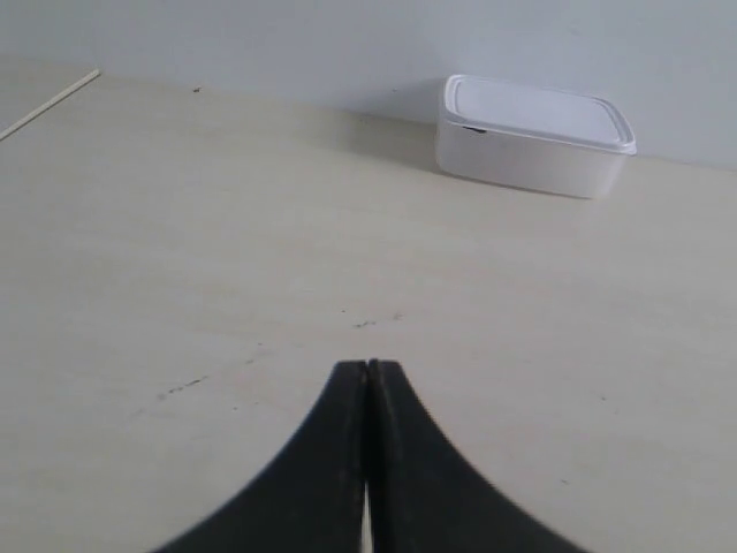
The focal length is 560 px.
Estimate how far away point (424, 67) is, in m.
0.624
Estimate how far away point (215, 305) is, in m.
0.377
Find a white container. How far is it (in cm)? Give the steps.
Pixel: (504, 133)
Edge pixels: (438, 122), (633, 155)
Size in the image = √((633 − 438)² + (155 − 122)²) = 198 px
True size ≈ 17.7 cm
Distance from the camera = focal length × true size ÷ size in the image = 560 × 17.7 ÷ 198 = 50.1 cm
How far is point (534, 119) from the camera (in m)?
0.539
